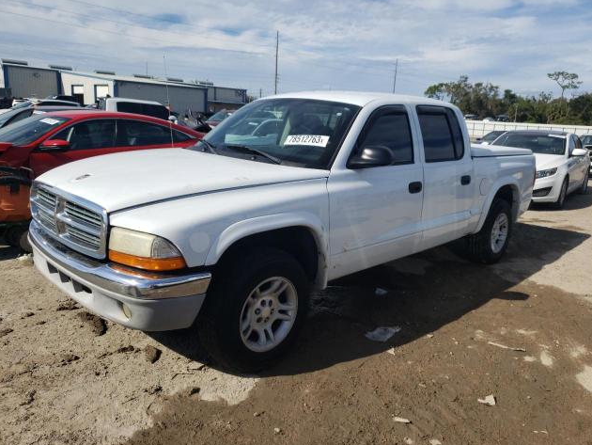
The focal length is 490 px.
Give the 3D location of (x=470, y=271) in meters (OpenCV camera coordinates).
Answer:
(2.07, 0.58, 5.76)

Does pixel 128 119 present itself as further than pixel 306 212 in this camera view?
Yes

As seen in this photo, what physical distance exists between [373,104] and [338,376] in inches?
84.7

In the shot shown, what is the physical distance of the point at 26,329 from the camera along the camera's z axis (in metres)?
3.72

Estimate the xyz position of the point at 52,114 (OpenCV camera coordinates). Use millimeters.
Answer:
(-3214, -1425, 6439)

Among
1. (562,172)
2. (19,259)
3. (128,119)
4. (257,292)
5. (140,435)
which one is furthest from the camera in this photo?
(562,172)

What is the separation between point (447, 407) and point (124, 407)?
1992 millimetres

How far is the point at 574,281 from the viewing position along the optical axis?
18.5 ft

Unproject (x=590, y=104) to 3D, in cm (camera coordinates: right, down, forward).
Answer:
(3057, -1219, 5045)

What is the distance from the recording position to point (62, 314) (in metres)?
4.00

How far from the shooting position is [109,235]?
2.78m

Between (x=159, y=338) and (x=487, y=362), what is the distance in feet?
8.18

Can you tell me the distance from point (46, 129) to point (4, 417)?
13.6 ft

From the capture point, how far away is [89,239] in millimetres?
2932

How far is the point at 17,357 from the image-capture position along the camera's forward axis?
131 inches

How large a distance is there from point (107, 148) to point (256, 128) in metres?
2.99

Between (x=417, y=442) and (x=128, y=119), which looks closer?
(x=417, y=442)

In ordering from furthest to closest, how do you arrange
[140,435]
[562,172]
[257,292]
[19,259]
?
[562,172], [19,259], [257,292], [140,435]

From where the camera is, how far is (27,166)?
18.2 feet

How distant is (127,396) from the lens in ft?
9.84

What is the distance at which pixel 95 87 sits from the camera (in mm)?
46833

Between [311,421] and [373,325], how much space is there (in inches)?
56.4

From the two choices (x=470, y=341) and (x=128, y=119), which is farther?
(x=128, y=119)
